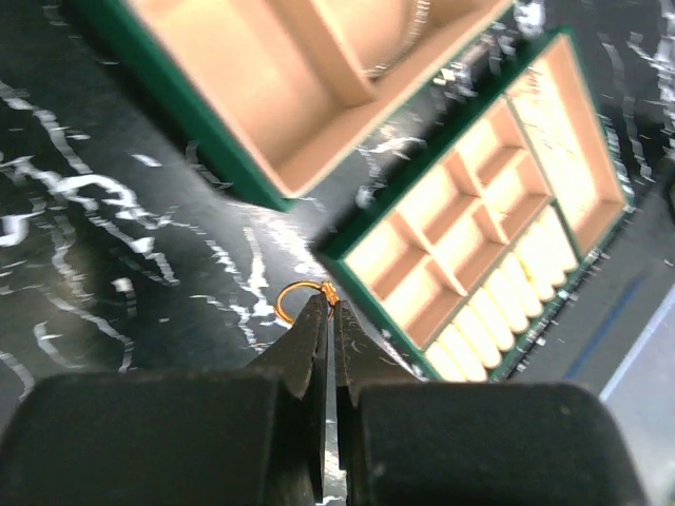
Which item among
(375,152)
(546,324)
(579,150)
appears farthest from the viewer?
(546,324)

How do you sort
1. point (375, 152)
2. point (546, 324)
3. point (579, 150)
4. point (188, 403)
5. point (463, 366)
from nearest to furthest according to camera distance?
point (188, 403), point (375, 152), point (463, 366), point (579, 150), point (546, 324)

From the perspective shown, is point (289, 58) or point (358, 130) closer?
point (358, 130)

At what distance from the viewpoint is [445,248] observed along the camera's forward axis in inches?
10.65

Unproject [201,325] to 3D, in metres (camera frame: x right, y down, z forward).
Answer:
(-0.071, 0.036, 0.213)

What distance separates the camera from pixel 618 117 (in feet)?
1.10

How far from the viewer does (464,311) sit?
26.9 cm

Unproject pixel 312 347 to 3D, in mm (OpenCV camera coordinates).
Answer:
(-6, 21, 93)

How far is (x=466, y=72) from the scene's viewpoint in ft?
0.85

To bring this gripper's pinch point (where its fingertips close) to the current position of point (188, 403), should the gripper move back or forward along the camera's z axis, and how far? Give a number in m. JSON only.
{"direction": "back", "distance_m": 0.117}

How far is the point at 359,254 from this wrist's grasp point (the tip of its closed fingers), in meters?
0.10

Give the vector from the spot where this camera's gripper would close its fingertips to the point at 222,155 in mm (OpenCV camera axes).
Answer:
(-46, -61, 19)

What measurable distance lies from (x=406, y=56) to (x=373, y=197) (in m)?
0.08

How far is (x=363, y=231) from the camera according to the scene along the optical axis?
22.4 cm

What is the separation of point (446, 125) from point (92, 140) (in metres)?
0.20

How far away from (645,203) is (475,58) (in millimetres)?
240

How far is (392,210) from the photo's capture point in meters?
0.23

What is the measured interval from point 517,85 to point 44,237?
0.29 meters

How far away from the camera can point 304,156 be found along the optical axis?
0.19 meters

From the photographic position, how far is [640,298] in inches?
15.59

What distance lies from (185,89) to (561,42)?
0.815 feet

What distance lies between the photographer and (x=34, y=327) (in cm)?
18.0

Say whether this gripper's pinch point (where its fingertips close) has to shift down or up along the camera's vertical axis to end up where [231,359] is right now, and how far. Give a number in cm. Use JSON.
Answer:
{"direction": "down", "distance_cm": 3.7}

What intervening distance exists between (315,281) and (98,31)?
0.15 meters

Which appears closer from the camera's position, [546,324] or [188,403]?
[188,403]

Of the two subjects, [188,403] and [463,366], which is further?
[463,366]

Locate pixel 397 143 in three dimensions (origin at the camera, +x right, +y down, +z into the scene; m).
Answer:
(0.035, -0.068, 0.246)
